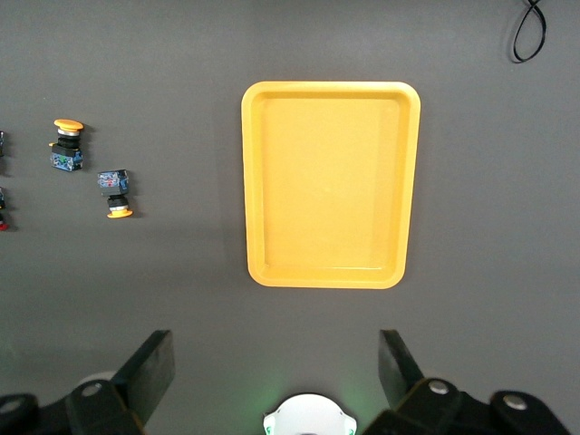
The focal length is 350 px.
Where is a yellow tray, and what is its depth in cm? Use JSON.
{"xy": [331, 145], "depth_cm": 56.1}
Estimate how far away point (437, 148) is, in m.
0.555
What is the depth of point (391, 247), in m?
0.599
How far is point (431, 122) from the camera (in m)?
0.545
